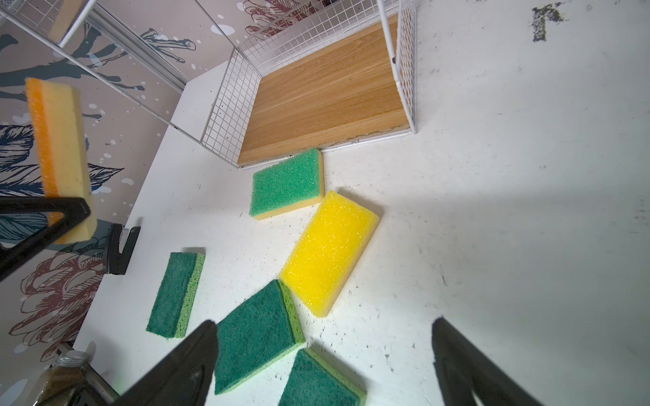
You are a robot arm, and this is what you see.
Prompt: I need the actual distance from the yellow sponge seen at (328, 251) to point (539, 107), not the on-screen one. Reply in plain English.
Response: roughly 239 mm

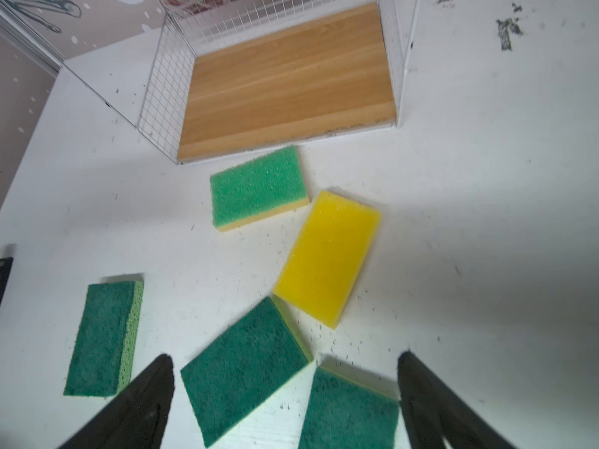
Prompt: I need the actual distance from the light green sponge seen at (257, 186) to point (23, 363), not the on-screen one. Reply in plain English.
Response: roughly 389 mm

